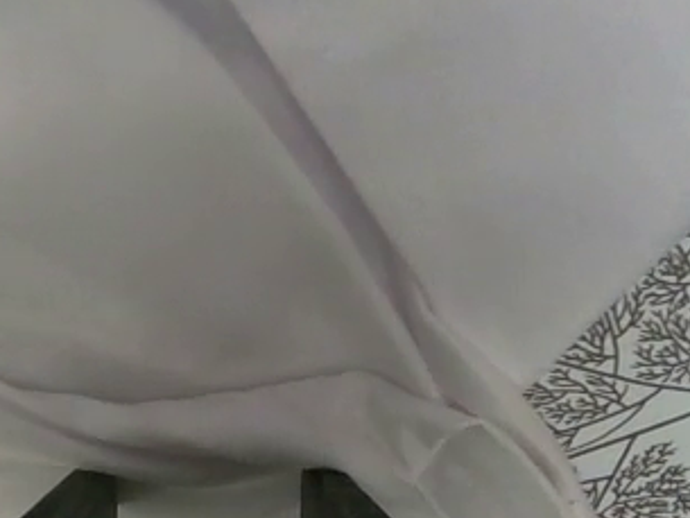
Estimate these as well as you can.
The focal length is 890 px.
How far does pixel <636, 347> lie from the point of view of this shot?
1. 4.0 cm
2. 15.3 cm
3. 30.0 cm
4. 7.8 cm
2

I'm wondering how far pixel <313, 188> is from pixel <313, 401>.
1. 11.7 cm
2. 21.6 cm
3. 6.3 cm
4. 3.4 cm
4

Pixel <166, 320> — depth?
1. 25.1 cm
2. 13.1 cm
2

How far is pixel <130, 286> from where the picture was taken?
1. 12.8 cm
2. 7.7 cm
1

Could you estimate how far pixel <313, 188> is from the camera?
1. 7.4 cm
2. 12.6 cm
2

